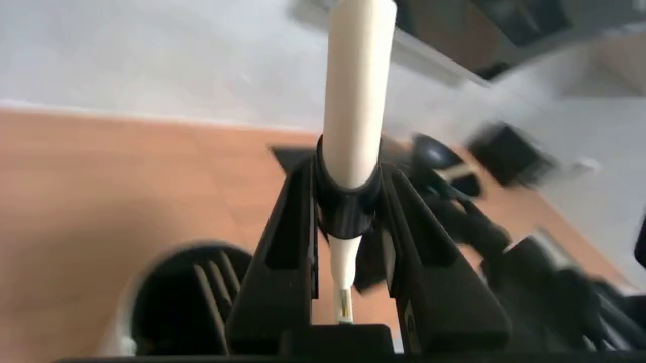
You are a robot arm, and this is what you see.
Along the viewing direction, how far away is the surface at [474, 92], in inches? 55 inches or so.
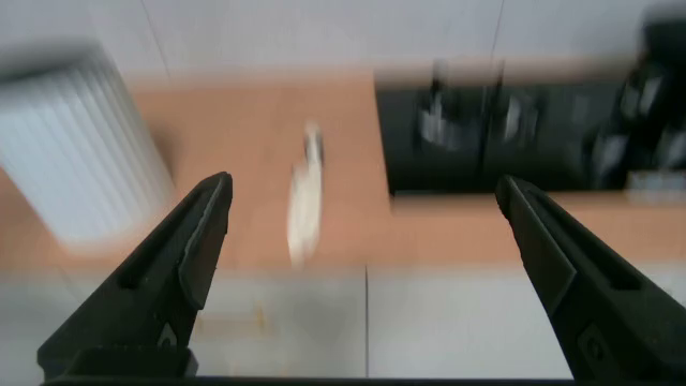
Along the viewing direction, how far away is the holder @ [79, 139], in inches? 15 inches or so.
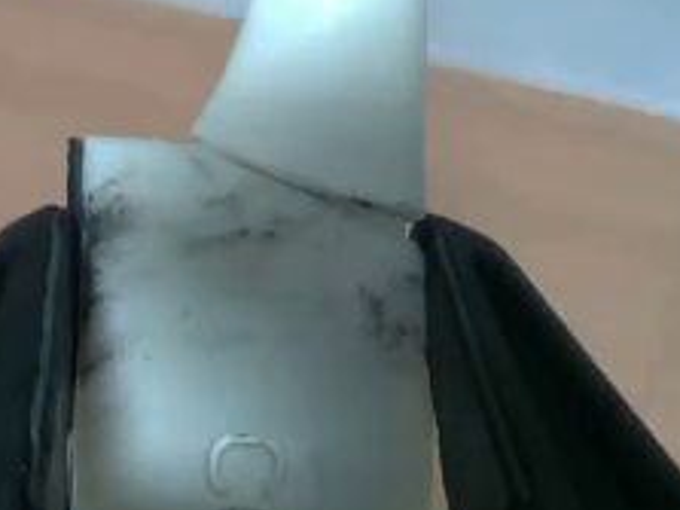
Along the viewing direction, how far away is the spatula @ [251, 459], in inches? 4 inches or so.
